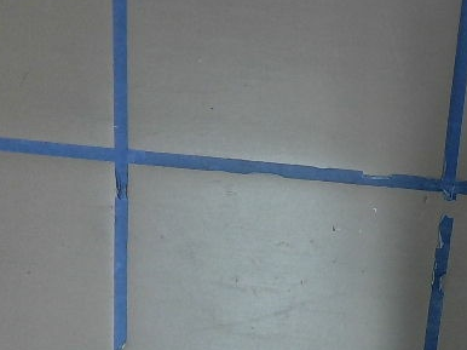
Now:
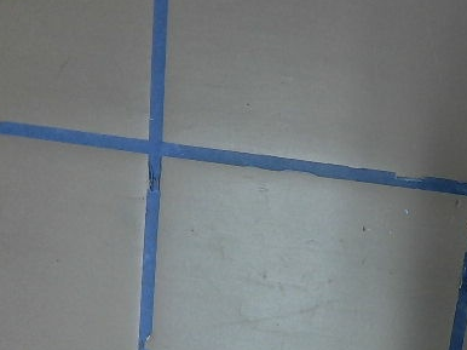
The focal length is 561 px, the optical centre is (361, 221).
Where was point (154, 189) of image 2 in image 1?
[122, 197]
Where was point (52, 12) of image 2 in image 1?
[11, 23]
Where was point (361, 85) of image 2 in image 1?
[324, 85]
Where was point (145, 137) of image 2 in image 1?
[110, 145]
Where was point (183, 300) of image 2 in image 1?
[156, 307]
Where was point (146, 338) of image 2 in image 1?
[122, 346]
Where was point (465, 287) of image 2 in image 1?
[437, 283]
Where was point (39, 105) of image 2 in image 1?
[2, 117]
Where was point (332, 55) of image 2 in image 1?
[293, 56]
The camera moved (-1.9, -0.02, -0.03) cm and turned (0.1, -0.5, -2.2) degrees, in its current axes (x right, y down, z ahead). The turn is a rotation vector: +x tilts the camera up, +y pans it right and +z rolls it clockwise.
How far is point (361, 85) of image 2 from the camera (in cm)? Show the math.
Match in image 1: (324, 85)
Lens distortion: small
Corrected for the turn = (324, 85) rotated by (-0.1, 0.5, 2.2) degrees = (334, 85)
Disparity in x = 334 - 361 = -27 px
Pixels from centre = 334 - 361 = -27 px
Depth = (focal length · move right - pixels from centre · move ahead) / disparity = (561 · (-1.9) - (-27) · (-0.03)) / (-27) = (-1065.9 - 0.81) / (-27) = -1066.71 / (-27) = 39.5 cm
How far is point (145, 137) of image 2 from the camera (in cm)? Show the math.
Match in image 1: (110, 145)
Lens distortion: small
Corrected for the turn = (110, 145) rotated by (-0.1, 0.5, 2.2) degrees = (119, 137)
Disparity in x = 119 - 145 = -26 px
Pixels from centre = 119 - 361 = -242 px
Depth = (focal length · move right - pixels from centre · move ahead) / disparity = (561 · (-1.9) - (-242) · (-0.03)) / (-26) = (-1065.9 - 7.26) / (-26) = -1073.16 / (-26) = 41.3 cm
